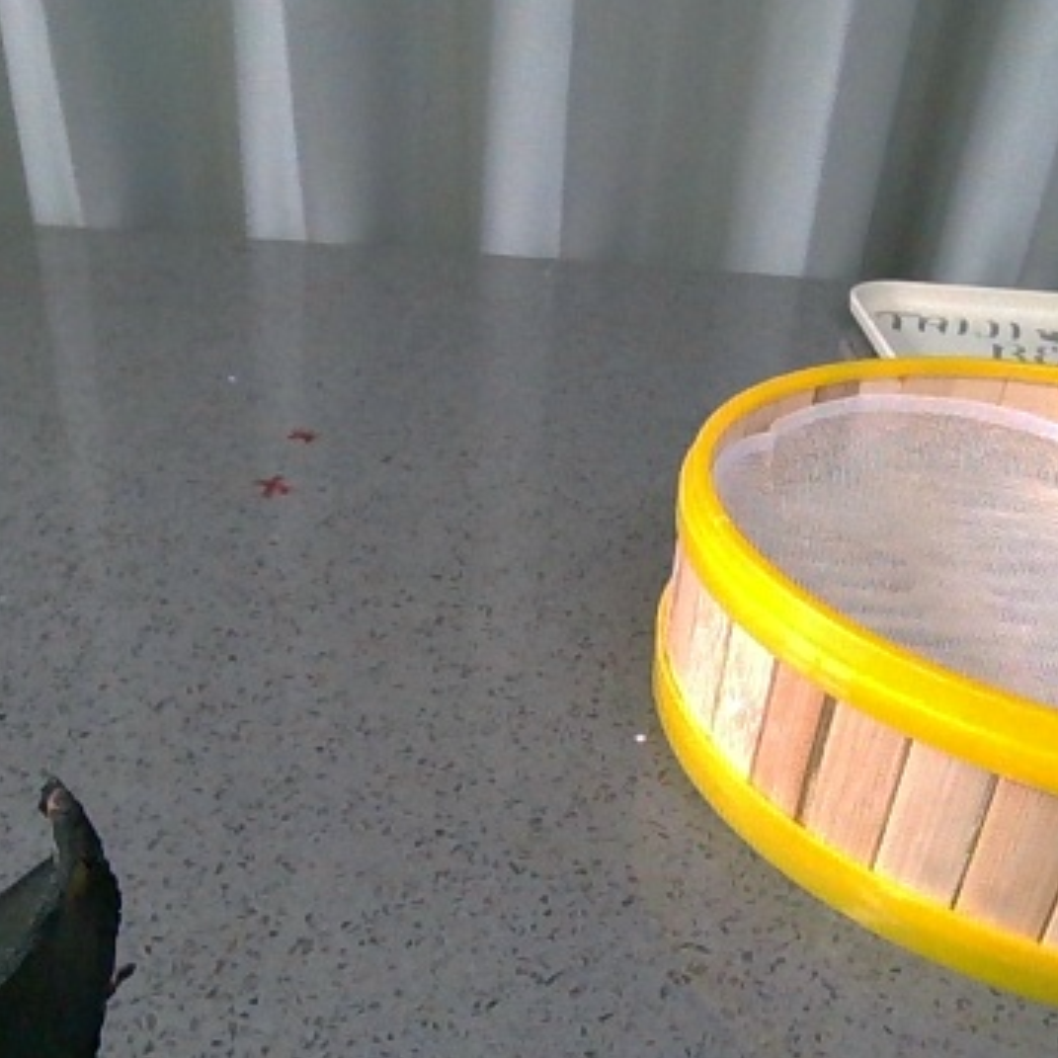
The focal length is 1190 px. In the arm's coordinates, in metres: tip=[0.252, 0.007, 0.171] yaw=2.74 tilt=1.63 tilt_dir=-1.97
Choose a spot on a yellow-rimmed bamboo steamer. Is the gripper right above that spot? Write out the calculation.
Yellow-rimmed bamboo steamer: pixel (946, 798)
Spot straight below the gripper: below the picture
Error right in the picture ≈ 0.083 m
Error up in the picture ≈ 0.116 m
Picture right, in the arm's axes = (cos(yaw), sin(yaw)) = (cos(2.74), sin(2.74)) = (-0.920, 0.391)
Picture up, in the arm's axes = (-sin(yaw), cos(yaw)) = (-0.391, -0.920)
Move = error right × picture right + error up × picture up = 0.083 × (-0.920, 0.391) + 0.116 × (-0.391, -0.920) = (-0.122, -0.074) m
New position = tip + move = (0.252, 0.007) + (-0.122, -0.074) = (0.130, -0.067) m
Length of the move = √((-0.122)² + (-0.074)²) = 0.143 m
Lined up (within 0.02 m)? 0.143 ≥ 0.02, so no
